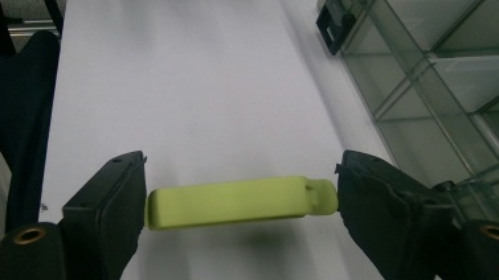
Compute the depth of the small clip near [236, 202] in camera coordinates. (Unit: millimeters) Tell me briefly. The z-distance from the camera to the small clip near [236, 202] is 81 mm.
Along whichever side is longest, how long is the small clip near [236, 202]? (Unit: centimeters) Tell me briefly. The object referred to as the small clip near [236, 202] is roughly 5.6 cm long.
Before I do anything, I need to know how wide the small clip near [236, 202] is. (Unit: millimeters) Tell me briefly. The physical width of the small clip near [236, 202] comes out to 11 mm.
